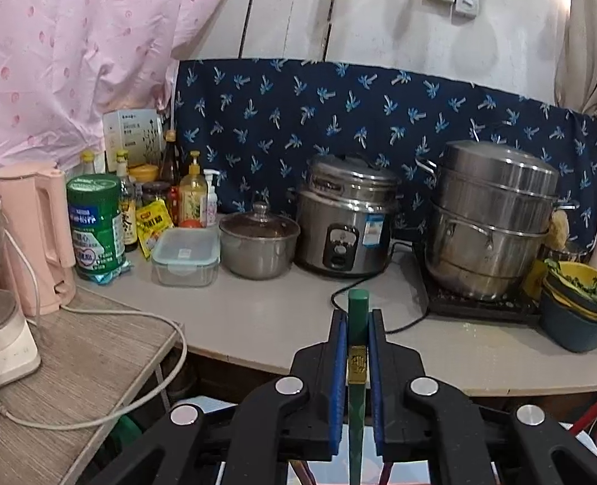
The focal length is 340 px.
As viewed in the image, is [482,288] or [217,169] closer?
[482,288]

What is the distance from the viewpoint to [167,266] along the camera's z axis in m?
0.66

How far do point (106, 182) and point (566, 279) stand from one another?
0.99 m

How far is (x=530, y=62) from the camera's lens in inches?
32.89

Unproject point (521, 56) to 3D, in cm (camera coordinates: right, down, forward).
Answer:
(71.5, -62.4, 83.7)

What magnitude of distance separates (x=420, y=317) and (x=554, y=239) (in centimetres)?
41.9

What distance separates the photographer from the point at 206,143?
1069mm

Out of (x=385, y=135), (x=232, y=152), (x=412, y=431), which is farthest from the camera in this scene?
(x=232, y=152)

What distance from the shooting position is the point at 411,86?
33.55 inches

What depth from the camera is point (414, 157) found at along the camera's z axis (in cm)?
91.9

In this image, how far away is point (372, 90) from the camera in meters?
0.88

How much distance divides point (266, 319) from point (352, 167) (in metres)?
0.38

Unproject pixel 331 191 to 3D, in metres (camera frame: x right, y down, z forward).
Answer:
(0.070, -0.111, 0.738)

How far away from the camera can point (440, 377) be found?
50.4cm

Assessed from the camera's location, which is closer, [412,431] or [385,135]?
[412,431]

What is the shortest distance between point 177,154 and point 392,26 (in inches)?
31.75

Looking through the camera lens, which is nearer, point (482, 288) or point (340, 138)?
point (482, 288)

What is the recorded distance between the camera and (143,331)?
1.658 ft

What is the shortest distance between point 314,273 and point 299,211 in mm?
154

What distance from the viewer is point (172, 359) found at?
0.53 m

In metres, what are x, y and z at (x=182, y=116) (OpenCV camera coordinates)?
(-0.394, -0.400, 1.029)

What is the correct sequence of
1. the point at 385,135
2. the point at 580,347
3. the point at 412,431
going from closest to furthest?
1. the point at 412,431
2. the point at 580,347
3. the point at 385,135

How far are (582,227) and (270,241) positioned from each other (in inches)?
35.49
